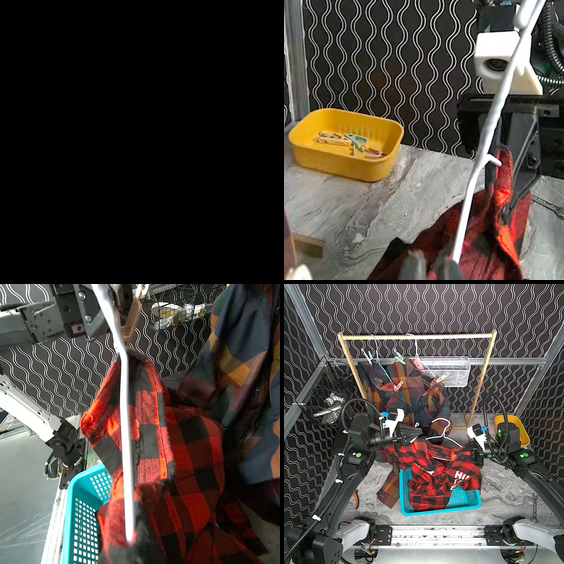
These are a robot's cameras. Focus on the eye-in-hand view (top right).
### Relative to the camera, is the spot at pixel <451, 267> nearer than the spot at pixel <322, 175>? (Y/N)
Y

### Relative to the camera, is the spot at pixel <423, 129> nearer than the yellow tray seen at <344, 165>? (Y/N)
N

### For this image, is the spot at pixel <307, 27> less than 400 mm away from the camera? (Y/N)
N

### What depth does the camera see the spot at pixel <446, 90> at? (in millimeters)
About 818 mm

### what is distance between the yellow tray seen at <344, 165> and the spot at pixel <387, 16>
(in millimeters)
About 337 mm

